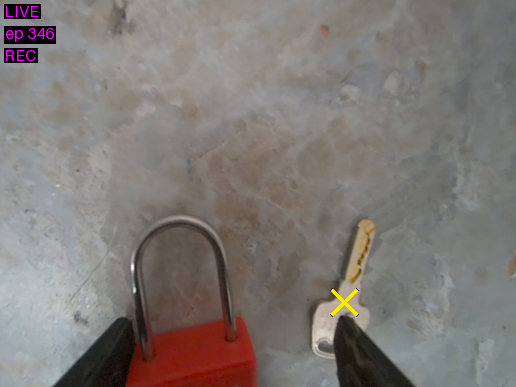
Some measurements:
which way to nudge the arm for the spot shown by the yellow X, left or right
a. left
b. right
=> b
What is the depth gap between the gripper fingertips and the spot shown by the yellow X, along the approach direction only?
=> 1.4 centimetres
